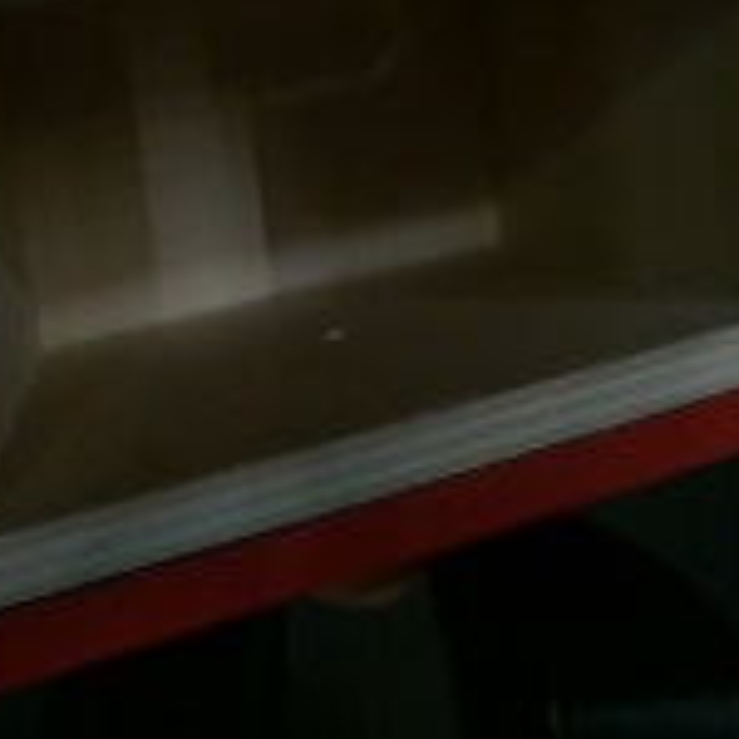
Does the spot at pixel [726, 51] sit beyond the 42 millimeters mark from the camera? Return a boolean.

True

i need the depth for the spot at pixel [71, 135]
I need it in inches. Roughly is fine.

Close to 5 inches.

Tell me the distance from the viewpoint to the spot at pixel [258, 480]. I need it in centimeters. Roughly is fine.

8 centimeters or so.

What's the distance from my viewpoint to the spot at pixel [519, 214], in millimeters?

I'd estimate 158 millimeters.

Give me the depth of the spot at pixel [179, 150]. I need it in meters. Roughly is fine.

0.15 meters.

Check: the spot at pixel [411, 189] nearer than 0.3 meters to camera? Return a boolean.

True

